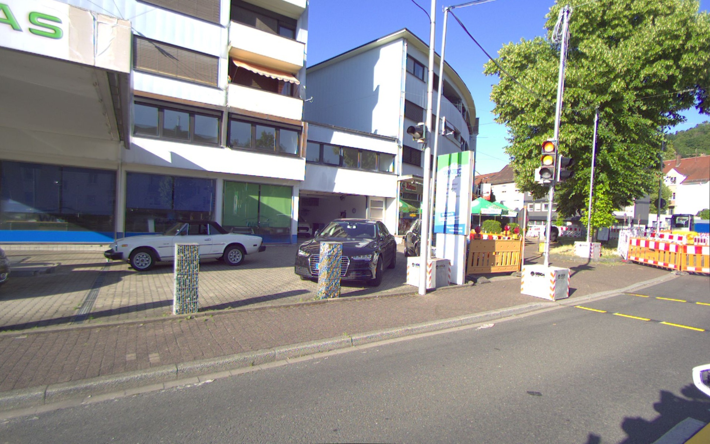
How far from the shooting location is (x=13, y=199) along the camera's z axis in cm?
1277

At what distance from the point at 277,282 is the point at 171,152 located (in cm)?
976

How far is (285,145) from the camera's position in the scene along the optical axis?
18.9 m

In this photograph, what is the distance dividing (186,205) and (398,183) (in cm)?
1169

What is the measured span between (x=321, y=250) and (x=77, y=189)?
12383 mm

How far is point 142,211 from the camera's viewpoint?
1482 centimetres

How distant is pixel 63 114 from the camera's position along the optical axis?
10.3 meters

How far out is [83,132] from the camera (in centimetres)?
1286

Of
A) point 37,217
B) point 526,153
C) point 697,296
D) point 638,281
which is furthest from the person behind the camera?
point 526,153

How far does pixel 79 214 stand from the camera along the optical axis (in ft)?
45.1

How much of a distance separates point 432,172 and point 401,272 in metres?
2.88

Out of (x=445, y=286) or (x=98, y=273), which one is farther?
(x=98, y=273)

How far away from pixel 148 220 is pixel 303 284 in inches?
414

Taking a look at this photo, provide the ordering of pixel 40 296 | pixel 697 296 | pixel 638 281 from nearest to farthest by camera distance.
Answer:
pixel 40 296 < pixel 697 296 < pixel 638 281

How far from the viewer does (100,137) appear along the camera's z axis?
13.4m

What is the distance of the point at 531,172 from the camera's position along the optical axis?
8.09 metres

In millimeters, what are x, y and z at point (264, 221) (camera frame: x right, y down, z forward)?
(-4509, -171, 17547)

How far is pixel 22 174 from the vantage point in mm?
12859

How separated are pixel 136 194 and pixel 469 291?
13530 mm

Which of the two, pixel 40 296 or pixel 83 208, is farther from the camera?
pixel 83 208

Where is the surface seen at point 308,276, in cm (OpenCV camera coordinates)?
(-113, 116, 840)

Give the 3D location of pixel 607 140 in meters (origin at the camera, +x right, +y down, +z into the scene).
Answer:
(11.02, -3.59, 16.04)

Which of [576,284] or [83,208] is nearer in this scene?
[576,284]
